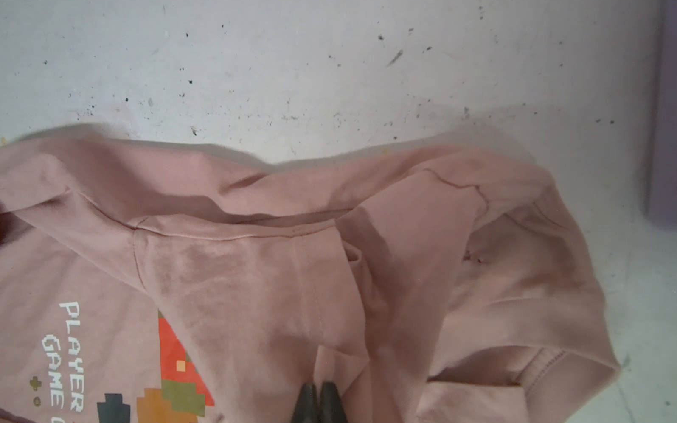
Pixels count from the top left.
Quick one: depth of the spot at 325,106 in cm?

About 17.7 cm

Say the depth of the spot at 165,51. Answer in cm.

About 19.4 cm

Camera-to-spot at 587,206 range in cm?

About 15.7 cm

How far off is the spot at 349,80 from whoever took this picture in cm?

About 17.6 cm

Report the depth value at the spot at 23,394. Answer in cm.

About 19.7 cm

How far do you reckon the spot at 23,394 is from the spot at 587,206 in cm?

About 40.3 cm

